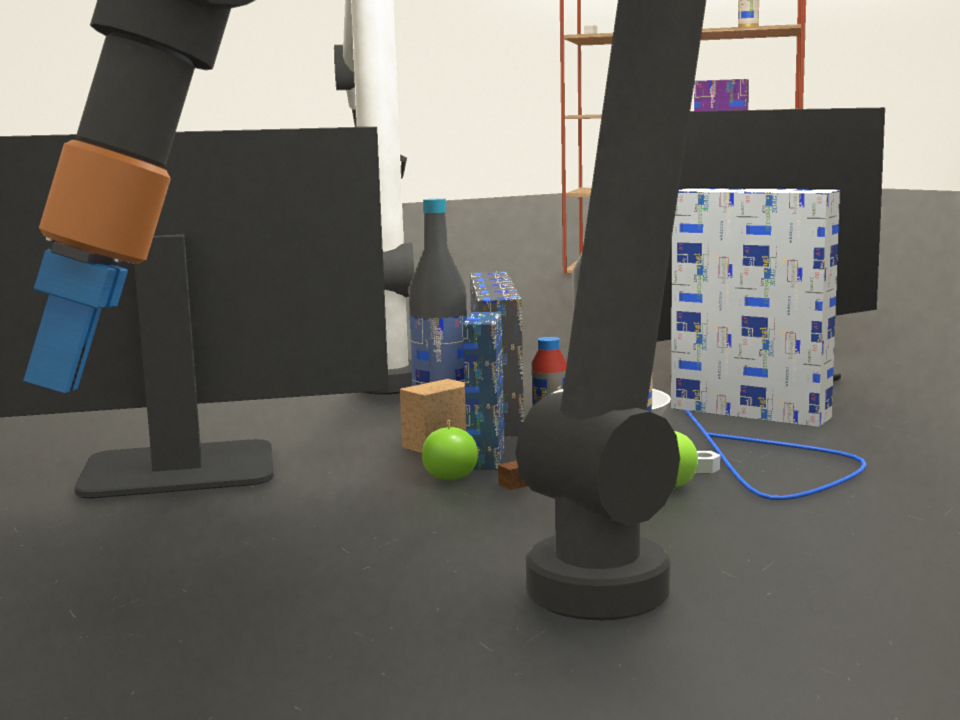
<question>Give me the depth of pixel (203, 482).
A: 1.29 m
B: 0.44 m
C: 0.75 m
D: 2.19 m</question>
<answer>A</answer>
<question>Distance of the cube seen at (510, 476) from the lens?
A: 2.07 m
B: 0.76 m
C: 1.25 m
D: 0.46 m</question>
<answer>C</answer>
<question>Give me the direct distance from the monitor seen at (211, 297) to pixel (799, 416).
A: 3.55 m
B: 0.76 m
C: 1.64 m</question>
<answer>B</answer>
